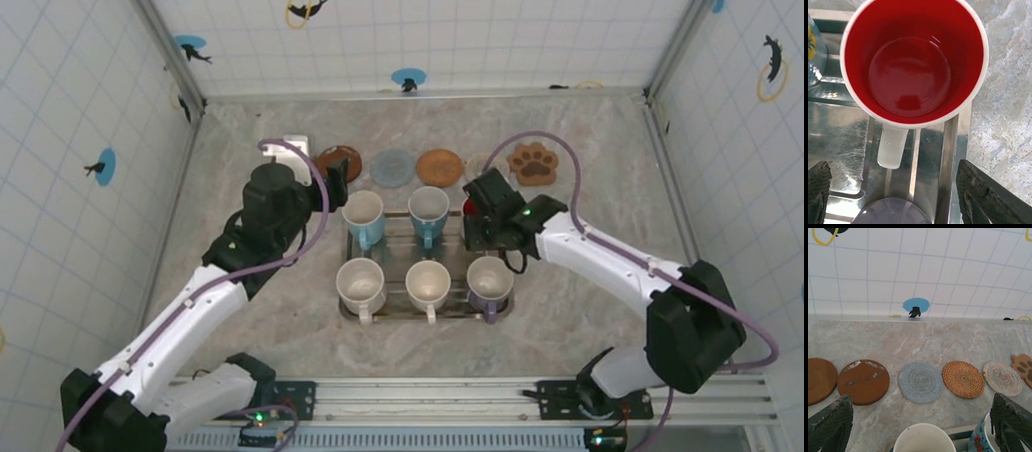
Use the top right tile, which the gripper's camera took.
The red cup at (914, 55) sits 120 mm from the gripper's fingertips.
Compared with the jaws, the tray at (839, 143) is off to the left.
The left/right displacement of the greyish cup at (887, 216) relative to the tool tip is 4 mm to the left.
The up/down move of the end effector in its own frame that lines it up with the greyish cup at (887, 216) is 107 mm down.
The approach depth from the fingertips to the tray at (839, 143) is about 87 mm.
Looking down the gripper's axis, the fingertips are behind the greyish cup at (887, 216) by 51 mm.
